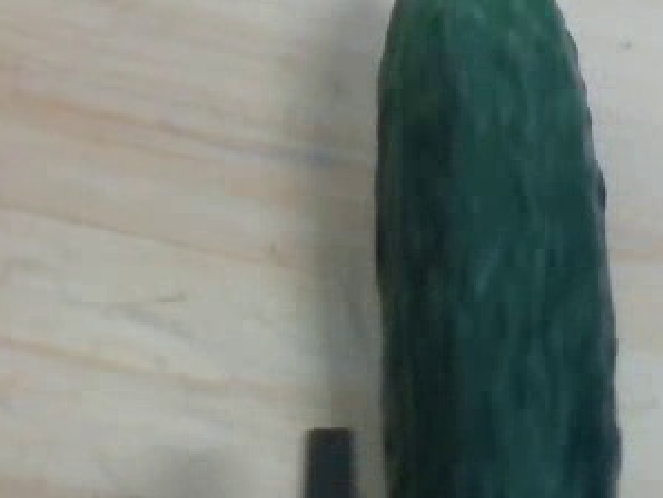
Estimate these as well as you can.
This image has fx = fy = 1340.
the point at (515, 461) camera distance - 192 mm
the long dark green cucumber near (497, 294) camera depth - 201 mm
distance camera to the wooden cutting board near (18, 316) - 245 mm
